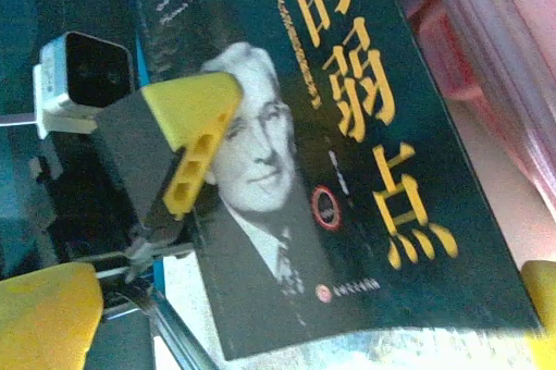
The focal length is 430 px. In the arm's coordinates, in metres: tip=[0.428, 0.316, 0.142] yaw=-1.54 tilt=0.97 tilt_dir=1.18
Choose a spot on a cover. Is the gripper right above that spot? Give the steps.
Cover: at (343, 219)
Going straight down, the gripper lands at: (418, 242)
Offset right in the picture ≈ -0.032 m
Offset up in the picture ≈ -0.002 m
Picture right, in the arm's axes = (cos(yaw), sin(yaw)) = (cos(-1.54), sin(-1.54)) = (0.031, -1.000)
Picture up, in the arm's axes = (-sin(yaw), cos(yaw)) = (1.000, 0.031)
Move = offset right * picture right + offset up * picture up = -0.032 * (0.031, -1.000) + (-0.002) * (1.000, 0.031) = (-0.003, 0.032) m
Target = tip + move = (0.428, 0.316) + (-0.003, 0.032) = (0.425, 0.348) m
Length of the move = sqrt((-0.003)^2 + 0.032^2) = 0.032 m
Lined up (within 0.02 m)? 0.032 >= 0.02, so no
